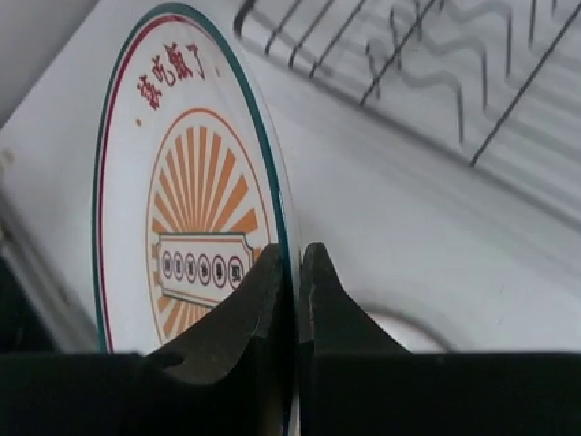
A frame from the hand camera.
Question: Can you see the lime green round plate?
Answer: nope

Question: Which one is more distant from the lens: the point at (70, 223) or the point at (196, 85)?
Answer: point at (70, 223)

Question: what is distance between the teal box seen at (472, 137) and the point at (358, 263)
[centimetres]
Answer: not visible

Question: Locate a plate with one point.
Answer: (185, 181)

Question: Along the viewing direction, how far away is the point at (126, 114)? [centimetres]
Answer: 24.0

